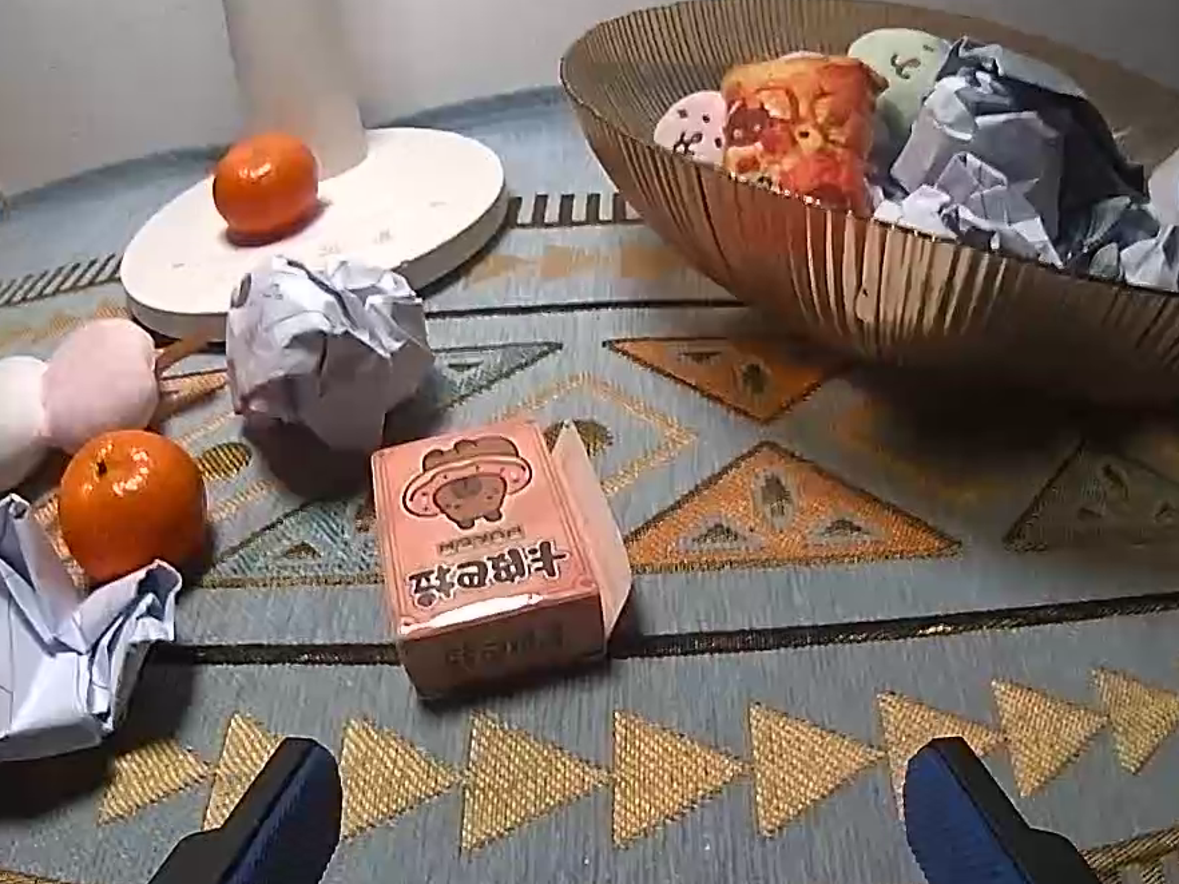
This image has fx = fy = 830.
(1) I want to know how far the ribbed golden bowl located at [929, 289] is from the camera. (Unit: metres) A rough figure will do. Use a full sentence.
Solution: The ribbed golden bowl located at [929, 289] is at a depth of 0.15 m.
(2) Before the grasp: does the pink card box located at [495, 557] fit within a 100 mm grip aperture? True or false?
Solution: True.
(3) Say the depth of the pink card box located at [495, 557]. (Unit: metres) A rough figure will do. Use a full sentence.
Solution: The distance from the camera to the pink card box located at [495, 557] is 0.16 m.
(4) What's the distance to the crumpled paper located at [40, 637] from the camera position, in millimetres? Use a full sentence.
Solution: From the viewpoint of this photo, the crumpled paper located at [40, 637] is 152 mm away.
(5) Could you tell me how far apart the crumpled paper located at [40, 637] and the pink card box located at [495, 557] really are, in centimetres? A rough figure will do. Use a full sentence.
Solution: The Euclidean distance from the crumpled paper located at [40, 637] to the pink card box located at [495, 557] measures 11 cm.
